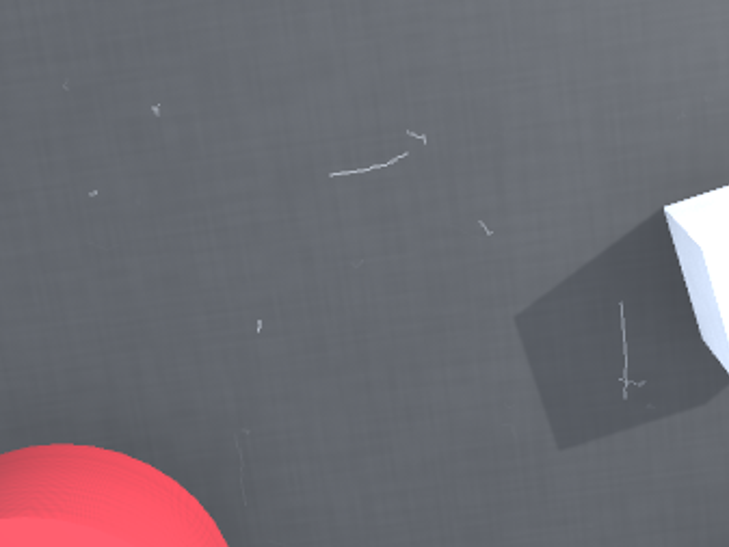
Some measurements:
What is the distance between the camera and the point at (468, 429) in millimeters?
Answer:
407 mm
distance from the point at (96, 152) to the point at (98, 383) in millimeters?
Answer:
74 mm
Has the point at (98, 383) got more than 300 mm of space between it and the camera? Write 1 for yes and 0 for no.
Answer:
1
Is the point at (381, 463) less than 200 mm from the camera? Write 1 for yes and 0 for no.
Answer:
0
distance camera the point at (336, 463)
[millimeters]
Answer:
410 mm
How far off is the point at (98, 70) from whoever took this picture in millimeters?
Answer:
372 mm
